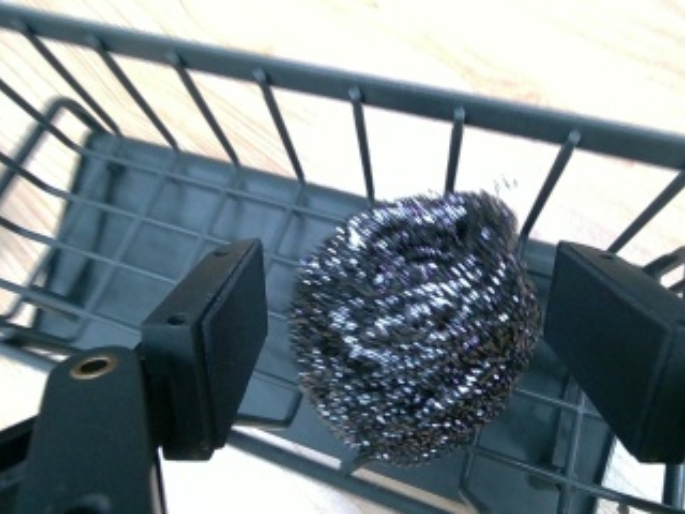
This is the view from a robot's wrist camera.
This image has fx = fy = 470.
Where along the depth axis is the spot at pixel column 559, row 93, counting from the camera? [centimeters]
22.6 centimeters.
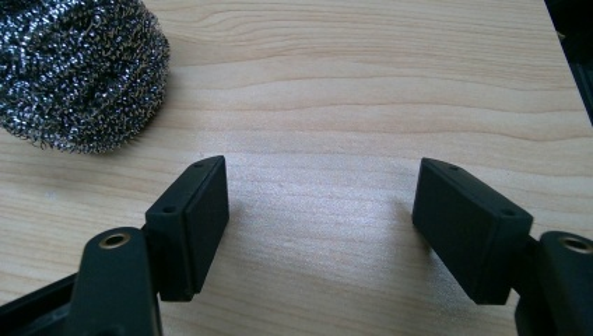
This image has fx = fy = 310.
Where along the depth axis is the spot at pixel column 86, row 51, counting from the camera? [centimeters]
9.1 centimeters.
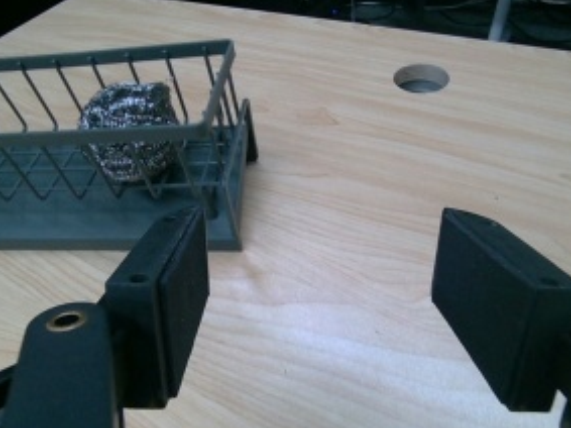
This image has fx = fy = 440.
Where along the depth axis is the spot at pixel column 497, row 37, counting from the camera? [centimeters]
148.0 centimeters.
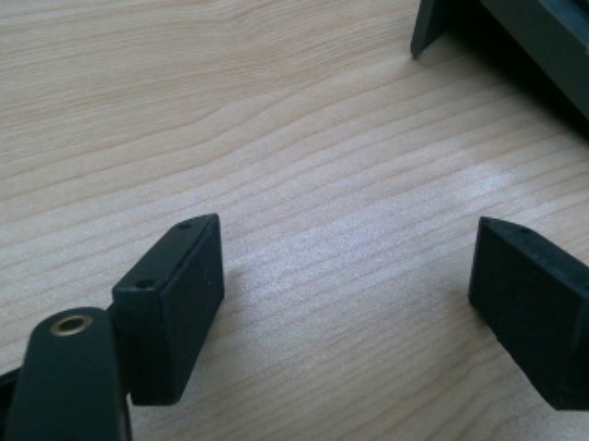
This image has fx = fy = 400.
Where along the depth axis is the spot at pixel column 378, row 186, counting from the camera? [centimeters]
12.8 centimeters.
